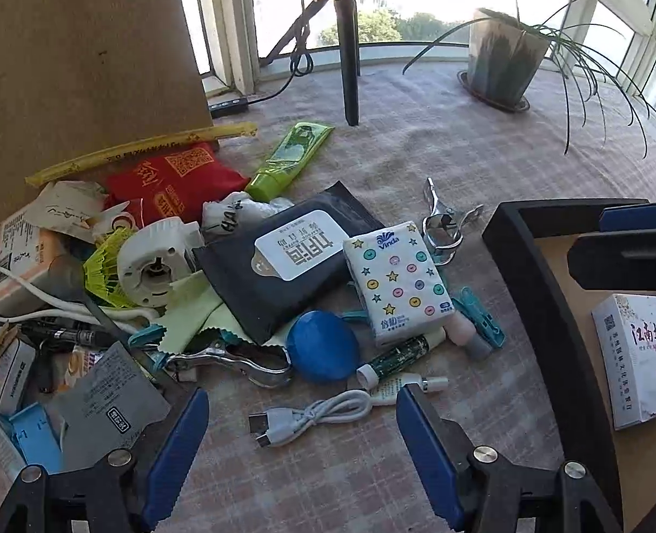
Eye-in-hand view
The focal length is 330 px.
(1) Estimate the true distance between point (284, 322) and point (244, 168). Use cm.
Solution: 18.4 centimeters
(2) Camera-wise, point (284, 322) or point (206, 186), which is closer?
Solution: point (284, 322)
(3) camera to point (101, 399) distance pls
Use cm.
Solution: 16.9 centimeters
(4) What is the depth value of point (386, 419)? Use cm.
Solution: 19.9 centimeters
(5) So how far is point (206, 186) from point (101, 399)? Use cm.
Solution: 18.4 centimeters
(6) Using depth, how far is point (386, 419) from point (470, 237)? Use cm.
Solution: 18.0 centimeters
(7) Distance of point (244, 168) from the lens? Use cm.
Solution: 32.1 centimeters
(8) Give the depth of point (488, 248) relative to the camera. Use cm.
Solution: 27.9 centimeters
